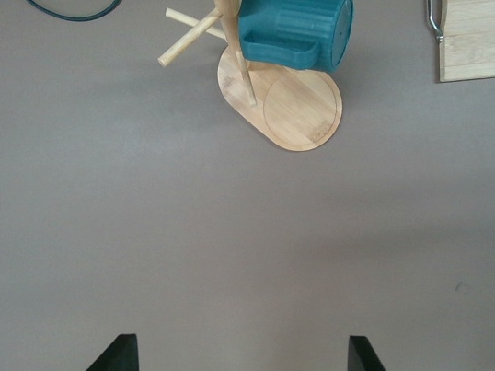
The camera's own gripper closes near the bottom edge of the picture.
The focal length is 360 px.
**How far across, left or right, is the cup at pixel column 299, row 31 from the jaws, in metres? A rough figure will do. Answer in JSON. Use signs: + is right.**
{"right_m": 0.04}

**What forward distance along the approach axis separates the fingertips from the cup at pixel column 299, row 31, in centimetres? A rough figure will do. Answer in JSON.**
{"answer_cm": 19}

